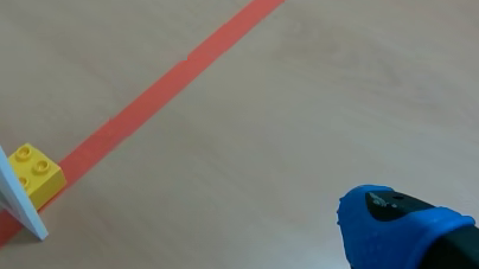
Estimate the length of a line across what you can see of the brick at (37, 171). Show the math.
True size ≈ 3.8 cm
Opposite edges: (22, 146), (52, 195)
Size in the image = √((52 − 22)² + (195 − 146)²) = 57 px
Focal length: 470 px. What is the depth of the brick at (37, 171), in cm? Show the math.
Depth = focal length × true size ÷ size in the image = 470 × 3.8 ÷ 57 = 31.3 cm
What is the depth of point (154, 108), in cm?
34.2
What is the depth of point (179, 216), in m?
0.30
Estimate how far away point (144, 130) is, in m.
0.33
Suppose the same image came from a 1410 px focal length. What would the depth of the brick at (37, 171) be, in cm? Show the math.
Depth = focal length × true size ÷ size in the image = 1410 × 3.8 ÷ 57 = 94.0 cm
